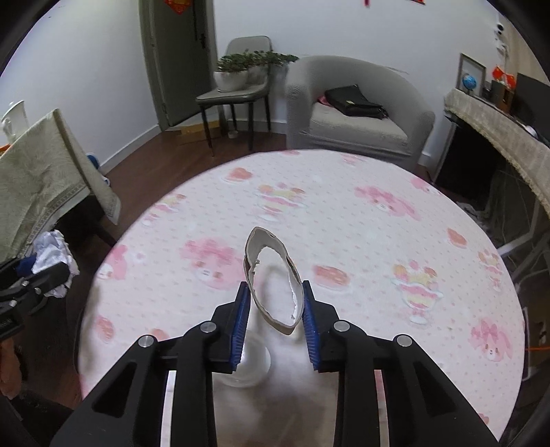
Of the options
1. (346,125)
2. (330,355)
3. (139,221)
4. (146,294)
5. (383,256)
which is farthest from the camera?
(346,125)

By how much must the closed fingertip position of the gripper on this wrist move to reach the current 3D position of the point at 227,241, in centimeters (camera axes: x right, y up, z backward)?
(-4.4, 2.8, -6.1)

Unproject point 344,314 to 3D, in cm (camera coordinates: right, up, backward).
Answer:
(5.1, -6.0, -14.1)

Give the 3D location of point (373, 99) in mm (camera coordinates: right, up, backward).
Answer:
(581, 776, -964)

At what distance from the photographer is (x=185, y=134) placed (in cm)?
151.8

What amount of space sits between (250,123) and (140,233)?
3.688 feet

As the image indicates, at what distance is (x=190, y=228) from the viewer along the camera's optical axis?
0.662 ft

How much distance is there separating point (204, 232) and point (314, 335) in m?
0.15

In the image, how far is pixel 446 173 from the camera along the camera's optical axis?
101.4 centimetres

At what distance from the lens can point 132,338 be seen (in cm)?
12.5

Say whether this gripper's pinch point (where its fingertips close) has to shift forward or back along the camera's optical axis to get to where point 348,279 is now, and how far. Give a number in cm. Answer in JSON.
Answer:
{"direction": "forward", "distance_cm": 3.1}

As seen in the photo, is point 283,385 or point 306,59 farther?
point 306,59

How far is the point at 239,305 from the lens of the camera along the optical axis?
92 mm

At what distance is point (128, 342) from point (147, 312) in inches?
1.30

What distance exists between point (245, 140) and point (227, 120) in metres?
0.31

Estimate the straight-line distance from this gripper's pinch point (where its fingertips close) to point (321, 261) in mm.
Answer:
59

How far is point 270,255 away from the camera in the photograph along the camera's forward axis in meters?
0.18

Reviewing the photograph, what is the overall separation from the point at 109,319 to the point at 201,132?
5.558ft

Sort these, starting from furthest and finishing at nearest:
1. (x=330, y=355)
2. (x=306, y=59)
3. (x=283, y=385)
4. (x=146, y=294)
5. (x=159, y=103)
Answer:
(x=159, y=103) > (x=306, y=59) > (x=146, y=294) > (x=283, y=385) > (x=330, y=355)

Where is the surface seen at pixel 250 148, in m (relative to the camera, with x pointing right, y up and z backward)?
(-0.149, 0.520, -1.244)

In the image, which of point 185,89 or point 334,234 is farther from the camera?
point 185,89

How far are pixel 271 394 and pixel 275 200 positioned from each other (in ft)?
0.59

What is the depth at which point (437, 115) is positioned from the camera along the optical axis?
97.7 centimetres

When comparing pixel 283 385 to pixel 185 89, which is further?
pixel 185 89

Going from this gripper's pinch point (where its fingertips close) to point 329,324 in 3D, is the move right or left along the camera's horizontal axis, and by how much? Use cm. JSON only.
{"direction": "right", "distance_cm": 2.2}

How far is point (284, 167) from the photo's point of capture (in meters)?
0.27

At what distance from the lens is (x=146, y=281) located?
16.1 cm
